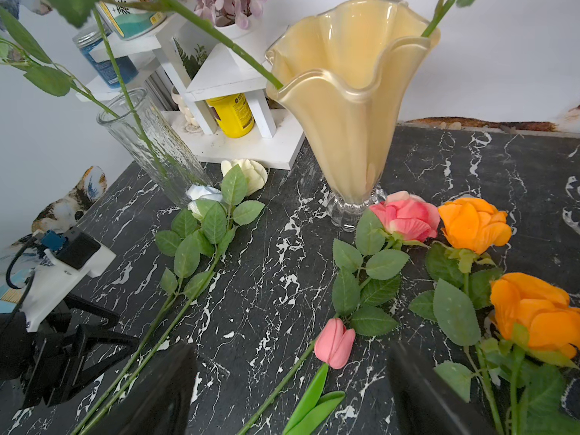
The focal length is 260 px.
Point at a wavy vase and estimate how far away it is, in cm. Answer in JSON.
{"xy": [349, 116], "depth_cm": 20.9}
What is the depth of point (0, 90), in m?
0.495
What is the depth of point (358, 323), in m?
0.290
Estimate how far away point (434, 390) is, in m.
0.066
